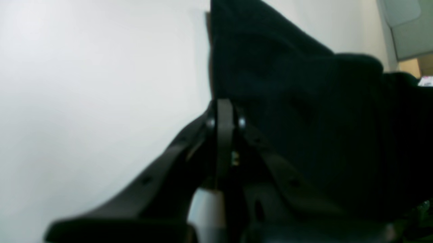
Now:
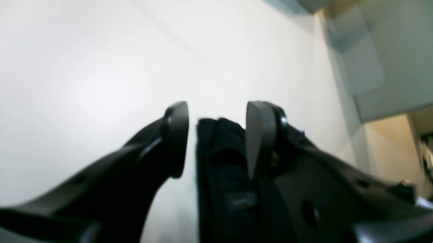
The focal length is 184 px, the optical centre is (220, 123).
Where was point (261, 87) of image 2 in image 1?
out of view
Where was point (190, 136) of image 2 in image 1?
[200, 7]
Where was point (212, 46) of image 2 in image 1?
out of view
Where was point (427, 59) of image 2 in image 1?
out of view
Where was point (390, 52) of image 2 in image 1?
out of view
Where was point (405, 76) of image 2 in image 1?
out of view
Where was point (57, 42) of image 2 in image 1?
out of view
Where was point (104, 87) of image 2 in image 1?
out of view
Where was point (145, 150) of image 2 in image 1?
on the gripper
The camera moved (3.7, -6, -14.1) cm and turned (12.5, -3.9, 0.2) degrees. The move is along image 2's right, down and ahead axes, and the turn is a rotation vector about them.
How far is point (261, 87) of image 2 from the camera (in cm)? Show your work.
Match in image 1: out of view, so can't triangulate
Depth by eye ~ 36.6 cm
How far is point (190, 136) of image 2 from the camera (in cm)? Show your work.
Match in image 1: (200, 7)
Lens distortion: small
Without the rotation = (200, 7) rotated by (-12.5, 3.9, -0.2) degrees = (214, 57)
Shift in y = 57 - 136 = -79 px
Pixels from centre = 57 - 123 = -66 px
Depth = (focal length * move down - pixels from centre * move ahead) / shift = (184 * (-6) - (-66) * (-14.1)) / (-79) = (-1104 - 930.6) / (-79) = -2034.6 / (-79) = 25.8 cm
